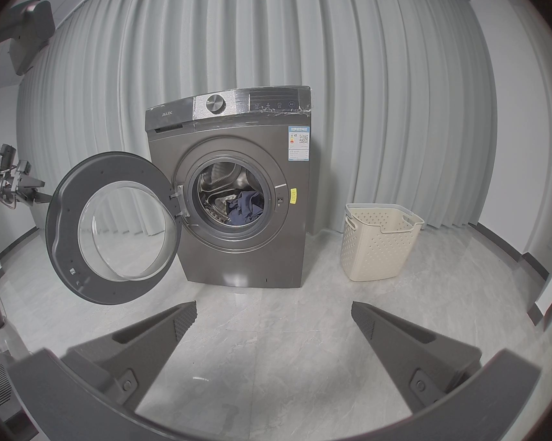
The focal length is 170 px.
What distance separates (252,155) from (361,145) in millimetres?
847

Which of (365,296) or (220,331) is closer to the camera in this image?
(220,331)

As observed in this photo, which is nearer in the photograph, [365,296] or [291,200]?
[291,200]

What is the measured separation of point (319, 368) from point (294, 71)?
1421 millimetres

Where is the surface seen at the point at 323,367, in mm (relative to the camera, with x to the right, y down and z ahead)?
(168, 508, 450)

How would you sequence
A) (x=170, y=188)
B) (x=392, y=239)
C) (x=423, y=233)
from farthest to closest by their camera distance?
(x=423, y=233)
(x=392, y=239)
(x=170, y=188)

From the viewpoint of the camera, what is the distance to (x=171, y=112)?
0.444m

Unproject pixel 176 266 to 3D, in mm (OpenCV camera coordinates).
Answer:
(-613, 288, 921)

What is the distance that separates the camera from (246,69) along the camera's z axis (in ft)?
2.529

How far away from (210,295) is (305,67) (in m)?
1.395

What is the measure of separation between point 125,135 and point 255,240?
122.6 cm

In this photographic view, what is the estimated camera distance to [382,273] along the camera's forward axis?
782mm

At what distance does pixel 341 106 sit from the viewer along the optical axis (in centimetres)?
89.3

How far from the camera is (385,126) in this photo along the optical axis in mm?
907

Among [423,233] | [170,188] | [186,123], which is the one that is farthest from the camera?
[423,233]

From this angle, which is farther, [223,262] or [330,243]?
[330,243]

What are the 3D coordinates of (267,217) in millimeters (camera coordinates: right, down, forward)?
(-32, -13, 619)

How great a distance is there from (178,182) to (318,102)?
2.912 feet

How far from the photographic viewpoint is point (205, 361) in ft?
1.508

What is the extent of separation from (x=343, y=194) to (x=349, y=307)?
0.758m

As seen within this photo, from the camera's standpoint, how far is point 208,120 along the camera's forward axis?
46.0cm

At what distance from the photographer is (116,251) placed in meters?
1.017

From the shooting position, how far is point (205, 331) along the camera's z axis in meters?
0.573
